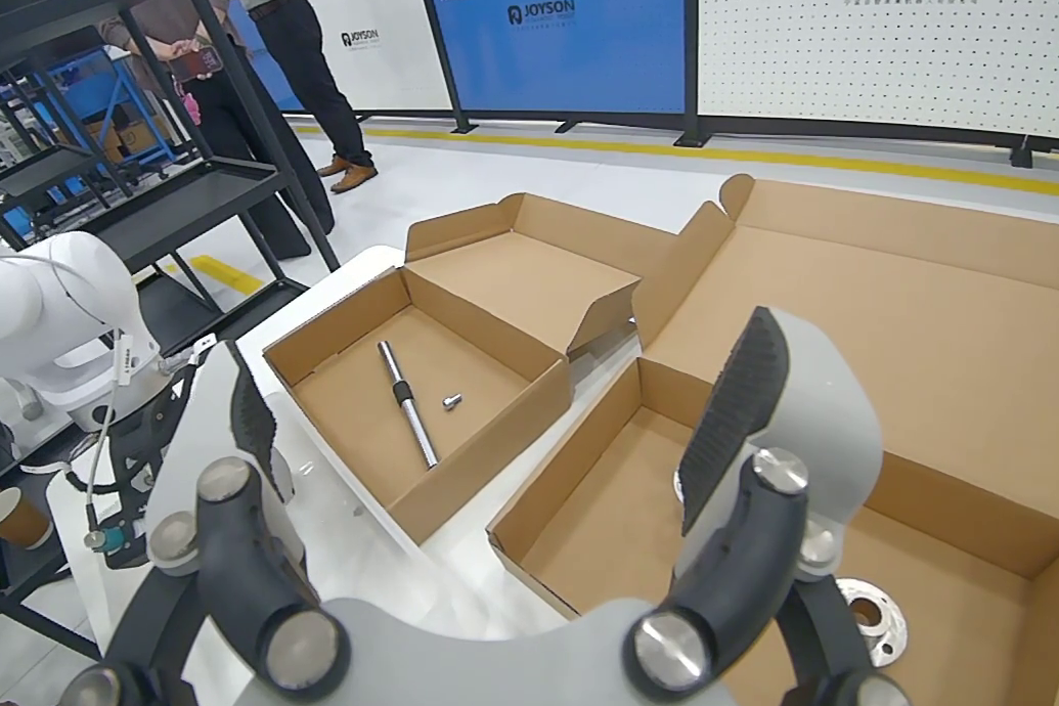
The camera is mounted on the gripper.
**I'm about to grab the box at <448, 346>. How wide is it?**
0.216 meters

